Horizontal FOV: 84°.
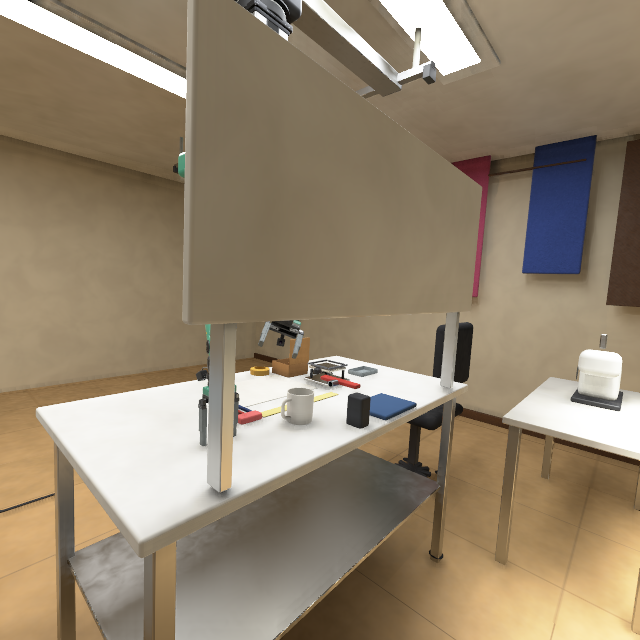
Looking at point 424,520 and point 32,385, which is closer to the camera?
point 424,520

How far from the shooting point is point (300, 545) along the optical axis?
1.269m

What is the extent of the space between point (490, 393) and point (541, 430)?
7.409 ft

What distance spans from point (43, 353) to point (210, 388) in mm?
4491

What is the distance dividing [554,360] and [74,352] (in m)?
5.277

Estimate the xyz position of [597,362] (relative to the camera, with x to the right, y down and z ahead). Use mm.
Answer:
(1460, 224, 1857)

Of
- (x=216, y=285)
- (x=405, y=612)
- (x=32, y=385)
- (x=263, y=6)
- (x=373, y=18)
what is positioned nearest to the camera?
(x=216, y=285)

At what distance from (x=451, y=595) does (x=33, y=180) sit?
5.139m

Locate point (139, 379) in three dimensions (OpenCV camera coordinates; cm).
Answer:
(-234.7, 77.4, 459.0)

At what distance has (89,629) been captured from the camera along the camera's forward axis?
52.22 inches

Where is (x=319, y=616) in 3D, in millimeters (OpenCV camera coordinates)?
(-2, 1199, 1428)

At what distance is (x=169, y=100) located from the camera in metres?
2.740

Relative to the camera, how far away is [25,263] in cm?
386.6

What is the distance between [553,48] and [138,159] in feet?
13.435

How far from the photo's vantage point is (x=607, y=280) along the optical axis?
3034 mm

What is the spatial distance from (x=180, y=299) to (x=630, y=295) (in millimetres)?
5136

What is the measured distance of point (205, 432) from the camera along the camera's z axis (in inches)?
35.81

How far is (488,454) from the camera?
2964mm

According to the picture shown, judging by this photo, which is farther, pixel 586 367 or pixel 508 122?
pixel 508 122

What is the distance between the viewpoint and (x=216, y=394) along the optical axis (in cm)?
69.0

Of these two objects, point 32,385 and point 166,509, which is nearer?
point 166,509

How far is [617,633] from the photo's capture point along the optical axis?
1424 mm

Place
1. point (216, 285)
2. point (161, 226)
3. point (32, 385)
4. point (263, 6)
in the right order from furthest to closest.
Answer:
point (161, 226) → point (32, 385) → point (263, 6) → point (216, 285)
